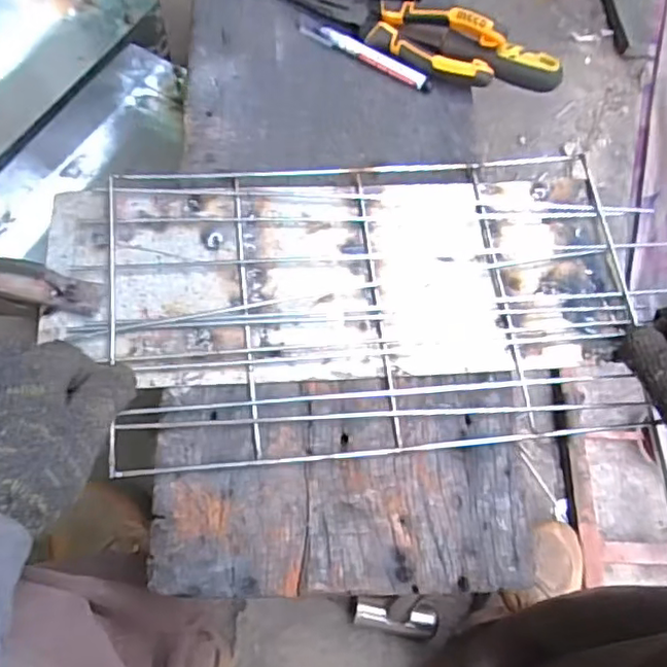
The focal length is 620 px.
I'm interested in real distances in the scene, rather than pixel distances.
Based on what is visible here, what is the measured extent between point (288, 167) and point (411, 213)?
4.19 inches

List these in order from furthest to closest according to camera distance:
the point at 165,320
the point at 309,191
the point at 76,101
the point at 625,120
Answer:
the point at 625,120, the point at 76,101, the point at 309,191, the point at 165,320

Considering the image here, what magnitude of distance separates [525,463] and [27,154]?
30.03 inches

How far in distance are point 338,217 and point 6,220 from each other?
1.704 ft

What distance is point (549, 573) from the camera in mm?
738

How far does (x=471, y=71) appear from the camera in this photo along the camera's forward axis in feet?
1.728

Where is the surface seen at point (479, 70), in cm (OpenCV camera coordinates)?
(12.4, -22.4, 52.9)

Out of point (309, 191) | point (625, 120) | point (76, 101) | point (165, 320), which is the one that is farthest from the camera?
point (625, 120)

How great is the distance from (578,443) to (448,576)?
1.625ft

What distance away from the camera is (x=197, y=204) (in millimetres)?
478

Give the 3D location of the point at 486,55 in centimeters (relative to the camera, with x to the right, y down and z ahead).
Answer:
(13.0, -23.7, 52.9)

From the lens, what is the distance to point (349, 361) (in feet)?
1.454

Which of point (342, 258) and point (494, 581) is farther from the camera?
point (342, 258)

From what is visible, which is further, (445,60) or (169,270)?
(445,60)

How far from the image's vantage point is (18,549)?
11.38 inches

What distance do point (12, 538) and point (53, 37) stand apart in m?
0.895

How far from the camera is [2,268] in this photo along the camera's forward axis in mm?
429

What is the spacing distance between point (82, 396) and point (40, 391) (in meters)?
0.040

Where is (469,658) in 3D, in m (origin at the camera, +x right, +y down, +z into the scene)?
(0.130, 0.311, 0.595)

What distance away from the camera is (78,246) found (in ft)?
1.500

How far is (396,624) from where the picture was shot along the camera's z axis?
0.722 metres

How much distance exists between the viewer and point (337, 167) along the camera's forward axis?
50.7cm

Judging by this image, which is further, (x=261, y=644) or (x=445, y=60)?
(x=261, y=644)
